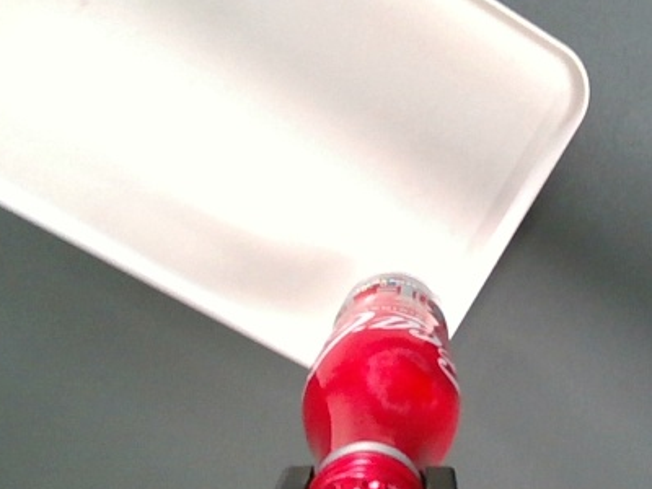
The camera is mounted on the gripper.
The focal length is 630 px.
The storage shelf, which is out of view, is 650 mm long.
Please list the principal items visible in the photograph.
Tray, bottle, gripper tips, grey surface.
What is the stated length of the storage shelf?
The stated length of the storage shelf is 650 mm.
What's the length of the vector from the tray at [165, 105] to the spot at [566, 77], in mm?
252 mm
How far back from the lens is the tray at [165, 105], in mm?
408 mm
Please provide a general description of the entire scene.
The camera looks down on a pale tray with rounded corners resting on a plain grey surface. A red bottle with white lettering is positioned at the bottom of the view, between the dark tips of a gripper, and its far end overlaps one corner of the tray.
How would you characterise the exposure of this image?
The image is overexposed across much of the pale area, where the surface detail is washed out.
